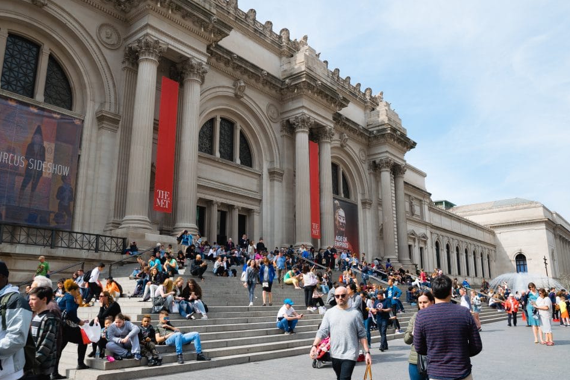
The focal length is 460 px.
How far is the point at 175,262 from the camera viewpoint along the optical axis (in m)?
15.4

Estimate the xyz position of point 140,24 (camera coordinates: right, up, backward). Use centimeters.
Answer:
(-642, 734, -2070)

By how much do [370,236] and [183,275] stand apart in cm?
2368

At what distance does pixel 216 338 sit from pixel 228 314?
198cm

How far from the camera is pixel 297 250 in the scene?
26.8 meters

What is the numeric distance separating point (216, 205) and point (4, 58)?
11669 millimetres

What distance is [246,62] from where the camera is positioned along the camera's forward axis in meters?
26.8

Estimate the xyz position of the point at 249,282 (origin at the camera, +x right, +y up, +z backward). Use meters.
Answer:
(-1.10, -2.89, -14.54)

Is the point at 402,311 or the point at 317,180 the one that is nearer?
the point at 402,311

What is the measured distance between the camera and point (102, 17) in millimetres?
20712

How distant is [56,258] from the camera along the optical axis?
632 inches

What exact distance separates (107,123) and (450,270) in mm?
45515

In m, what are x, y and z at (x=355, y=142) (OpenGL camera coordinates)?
(5.67, 3.81, -37.19)

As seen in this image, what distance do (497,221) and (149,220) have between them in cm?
6645

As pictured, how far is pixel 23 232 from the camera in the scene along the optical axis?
54.2ft

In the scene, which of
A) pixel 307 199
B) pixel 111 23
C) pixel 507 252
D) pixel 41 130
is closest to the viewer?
pixel 41 130

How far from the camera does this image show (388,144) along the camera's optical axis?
37.8 m

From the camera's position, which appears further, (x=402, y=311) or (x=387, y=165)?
(x=387, y=165)

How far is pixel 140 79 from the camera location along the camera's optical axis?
20.1 meters

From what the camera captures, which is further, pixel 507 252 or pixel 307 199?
pixel 507 252

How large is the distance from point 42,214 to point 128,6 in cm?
1010

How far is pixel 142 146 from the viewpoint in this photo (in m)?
19.4

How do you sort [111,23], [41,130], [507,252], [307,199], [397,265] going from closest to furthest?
[41,130]
[111,23]
[307,199]
[397,265]
[507,252]
